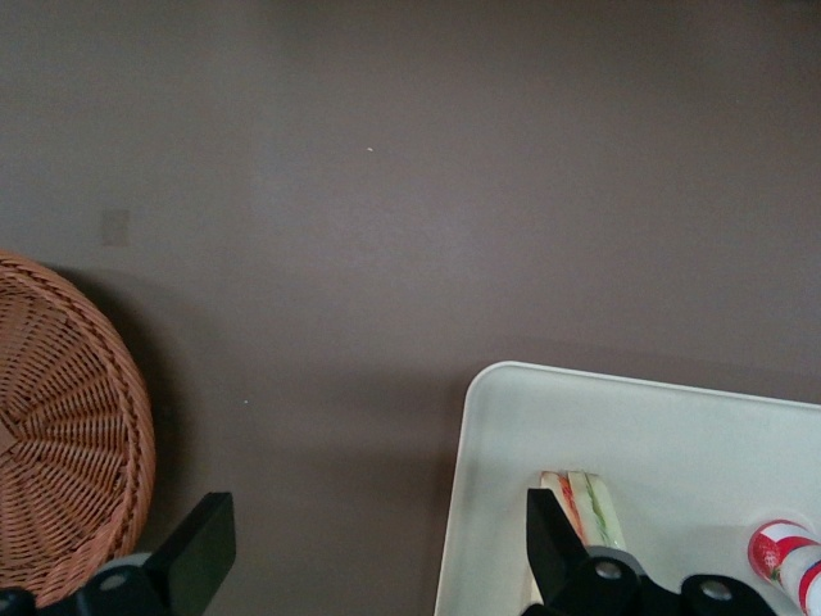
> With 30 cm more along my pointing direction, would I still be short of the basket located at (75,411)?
No.
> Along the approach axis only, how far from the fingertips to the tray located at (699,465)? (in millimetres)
Around 200 mm.
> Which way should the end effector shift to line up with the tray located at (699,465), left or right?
Right.
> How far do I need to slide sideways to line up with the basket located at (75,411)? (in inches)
9.9 in to the left.
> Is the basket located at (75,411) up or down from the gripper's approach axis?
Down.
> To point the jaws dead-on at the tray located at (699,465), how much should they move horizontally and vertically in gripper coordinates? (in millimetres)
232 mm to the right, 97 mm down.
